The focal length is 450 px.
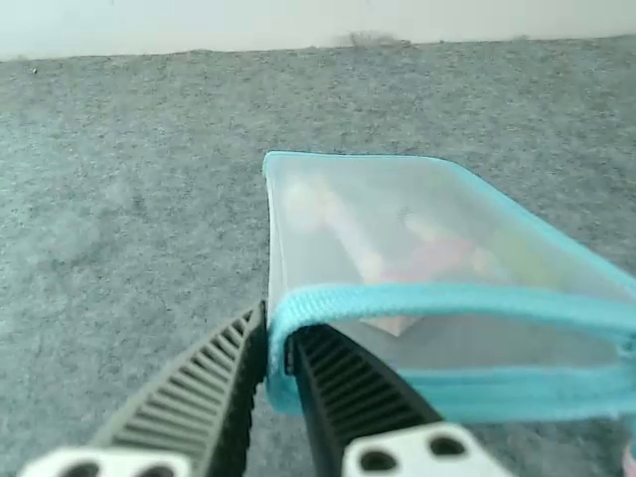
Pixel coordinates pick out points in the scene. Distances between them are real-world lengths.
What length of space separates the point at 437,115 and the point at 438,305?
0.267m

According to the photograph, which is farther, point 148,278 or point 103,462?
point 148,278

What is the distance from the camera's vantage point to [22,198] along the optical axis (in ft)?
0.970

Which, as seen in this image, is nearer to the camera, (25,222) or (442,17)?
(25,222)

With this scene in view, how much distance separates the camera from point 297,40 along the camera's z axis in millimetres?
430

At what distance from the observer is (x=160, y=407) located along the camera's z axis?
3.39 inches

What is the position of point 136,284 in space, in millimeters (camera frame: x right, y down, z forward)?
(-100, 25, 250)

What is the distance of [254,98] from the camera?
37.4cm

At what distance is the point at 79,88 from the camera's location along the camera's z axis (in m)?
0.387

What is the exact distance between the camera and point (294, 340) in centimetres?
11.4

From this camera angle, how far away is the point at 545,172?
30.7cm

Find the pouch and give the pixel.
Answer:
[397, 238]

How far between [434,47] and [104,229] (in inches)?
13.11

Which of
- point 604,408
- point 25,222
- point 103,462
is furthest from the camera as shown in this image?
point 25,222

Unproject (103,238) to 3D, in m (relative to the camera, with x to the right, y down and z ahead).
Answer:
(-0.129, -0.001, 0.273)

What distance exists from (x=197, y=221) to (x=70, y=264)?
0.247ft

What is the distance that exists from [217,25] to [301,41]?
0.080 m

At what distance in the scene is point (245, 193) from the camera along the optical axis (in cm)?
29.7
